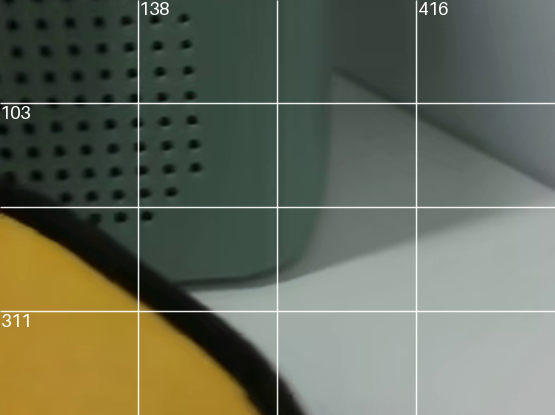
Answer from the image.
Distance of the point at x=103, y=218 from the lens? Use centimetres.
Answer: 44.1 centimeters
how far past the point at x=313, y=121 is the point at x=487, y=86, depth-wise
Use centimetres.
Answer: 11.2 centimeters
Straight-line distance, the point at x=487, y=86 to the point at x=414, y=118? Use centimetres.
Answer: 5.9 centimeters
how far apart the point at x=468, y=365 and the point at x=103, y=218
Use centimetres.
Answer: 15.0 centimeters
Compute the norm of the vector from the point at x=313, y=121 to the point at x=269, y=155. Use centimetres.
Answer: 2.4 centimeters
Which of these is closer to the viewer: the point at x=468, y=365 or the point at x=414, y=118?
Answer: The point at x=468, y=365
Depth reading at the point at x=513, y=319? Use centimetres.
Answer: 43.8 centimeters
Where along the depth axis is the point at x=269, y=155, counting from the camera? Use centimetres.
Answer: 44.7 centimeters
